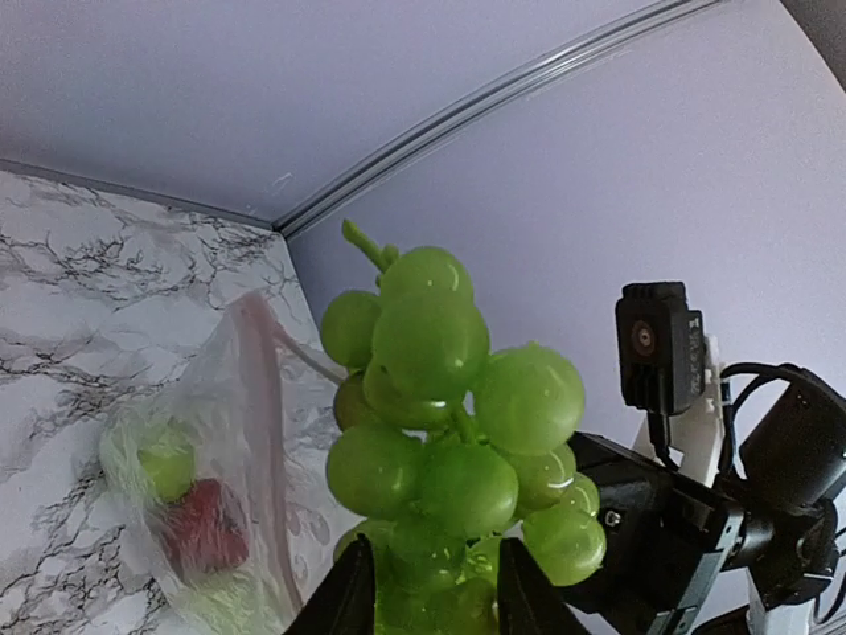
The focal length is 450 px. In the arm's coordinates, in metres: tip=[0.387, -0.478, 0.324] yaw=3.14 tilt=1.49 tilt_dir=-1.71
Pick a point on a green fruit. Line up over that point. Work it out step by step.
Green fruit: at (530, 390)
Going straight down, the gripper lands at: (435, 558)
Offset right in the picture: about -0.021 m, after correcting for the viewing angle (in raw pixels, the point is right of the landing spot)
Offset up in the picture: about 0.017 m
Picture right, in the arm's axes = (cos(yaw), sin(yaw)) = (cos(3.14), sin(3.14)) = (-1.000, 0.002)
Picture up, in the arm's axes = (-sin(yaw), cos(yaw)) = (-0.002, -1.000)
Move = offset right * picture right + offset up * picture up = -0.021 * (-1.000, 0.002) + 0.017 * (-0.002, -1.000) = (0.021, -0.017) m
New position = tip + move = (0.387, -0.478) + (0.021, -0.017) = (0.408, -0.495) m
Length of the move = sqrt(0.021^2 + (-0.017)^2) = 0.027 m
Already lined up (within 0.02 m)? 0.027 >= 0.02, so no
